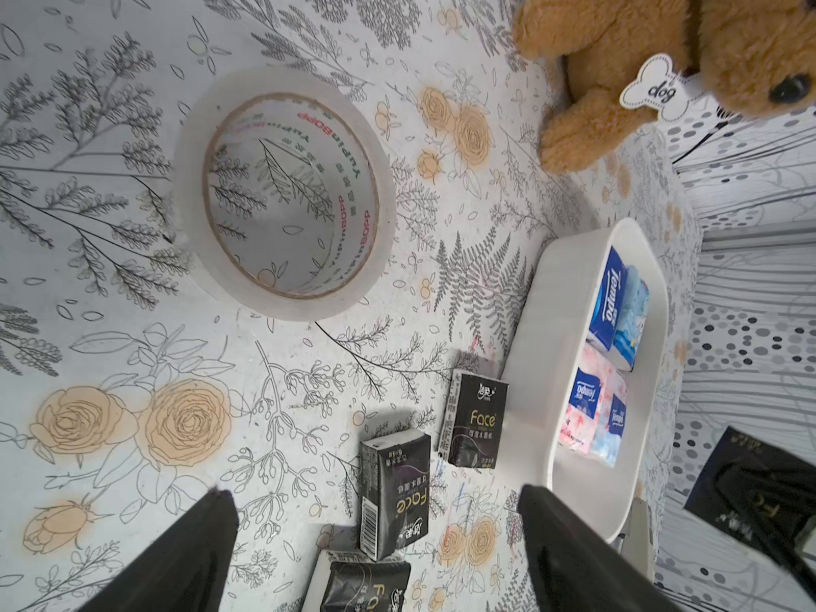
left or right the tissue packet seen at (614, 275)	right
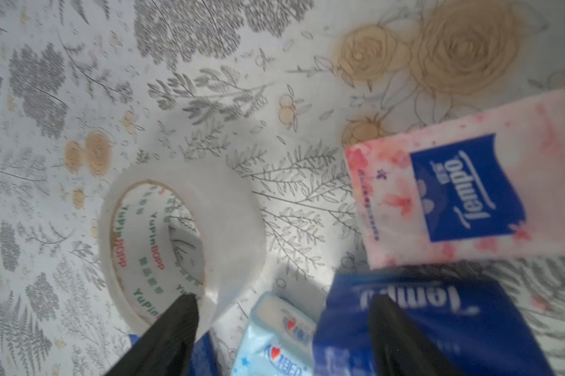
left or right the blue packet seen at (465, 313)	right
